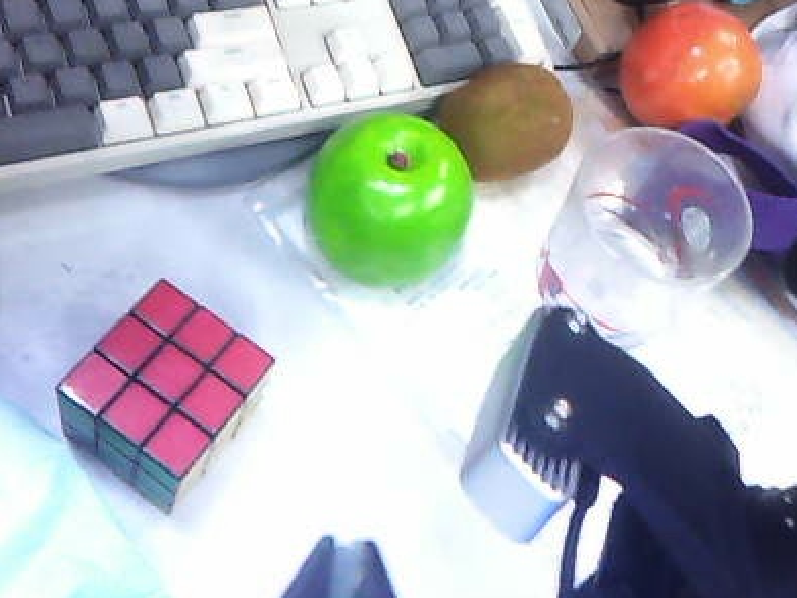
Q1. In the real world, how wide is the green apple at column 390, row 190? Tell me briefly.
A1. About 75mm.

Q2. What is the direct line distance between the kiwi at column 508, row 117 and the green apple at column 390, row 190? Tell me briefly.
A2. Just about 87mm.

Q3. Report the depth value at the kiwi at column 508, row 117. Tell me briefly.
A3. About 462mm.

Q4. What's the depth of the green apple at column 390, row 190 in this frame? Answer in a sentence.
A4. Its depth is about 406mm.

